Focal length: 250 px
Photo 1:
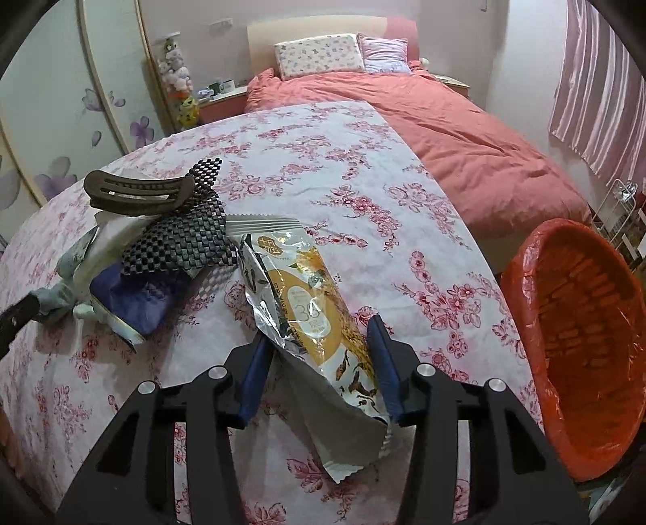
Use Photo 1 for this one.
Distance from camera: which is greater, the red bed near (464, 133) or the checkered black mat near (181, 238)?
The red bed
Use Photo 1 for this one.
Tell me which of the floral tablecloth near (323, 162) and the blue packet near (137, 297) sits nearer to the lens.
The blue packet
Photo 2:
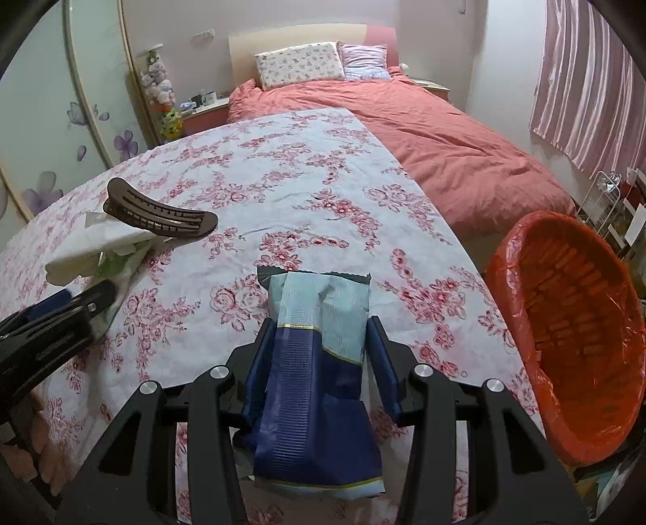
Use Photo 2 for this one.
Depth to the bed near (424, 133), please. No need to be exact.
89 centimeters
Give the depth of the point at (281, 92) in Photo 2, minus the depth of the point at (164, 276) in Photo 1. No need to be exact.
125 centimeters
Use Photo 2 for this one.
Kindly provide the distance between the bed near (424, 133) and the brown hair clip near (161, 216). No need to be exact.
104 centimeters
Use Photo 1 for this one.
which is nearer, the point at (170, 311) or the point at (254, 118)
The point at (170, 311)
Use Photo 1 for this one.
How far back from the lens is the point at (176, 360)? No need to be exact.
12 centimeters
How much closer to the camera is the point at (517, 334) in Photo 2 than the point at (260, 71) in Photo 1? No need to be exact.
140 centimeters
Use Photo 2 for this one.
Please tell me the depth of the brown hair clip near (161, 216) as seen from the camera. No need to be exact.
16 centimeters
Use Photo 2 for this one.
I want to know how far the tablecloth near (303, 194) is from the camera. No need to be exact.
20 centimeters
